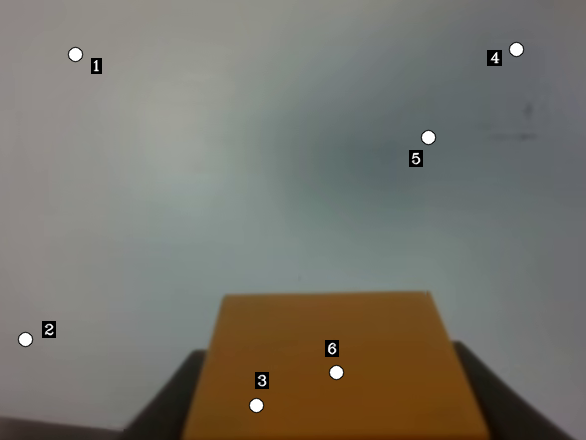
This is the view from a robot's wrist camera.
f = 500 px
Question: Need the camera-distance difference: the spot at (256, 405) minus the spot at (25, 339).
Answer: -19.3 cm.

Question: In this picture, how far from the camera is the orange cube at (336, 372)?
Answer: 8.2 cm.

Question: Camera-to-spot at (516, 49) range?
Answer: 21.4 cm.

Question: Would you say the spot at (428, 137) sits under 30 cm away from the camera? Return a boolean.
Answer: True

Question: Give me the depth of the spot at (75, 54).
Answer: 22.7 cm.

